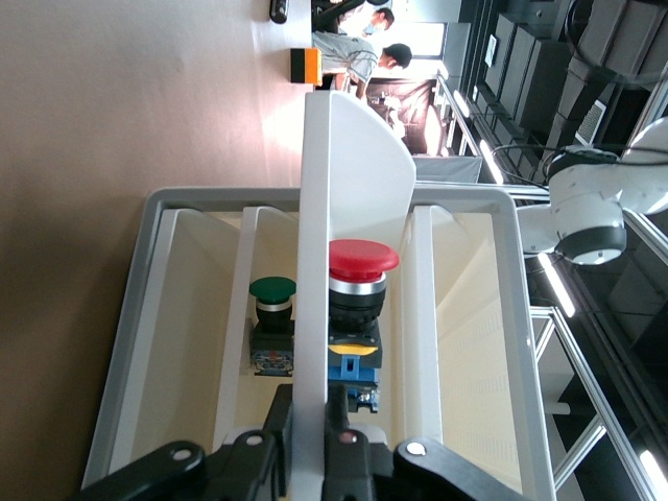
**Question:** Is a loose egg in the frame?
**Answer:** no

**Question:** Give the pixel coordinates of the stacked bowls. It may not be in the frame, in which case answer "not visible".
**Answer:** not visible

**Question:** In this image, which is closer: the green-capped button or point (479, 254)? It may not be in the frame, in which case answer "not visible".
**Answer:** Closer: the green-capped button

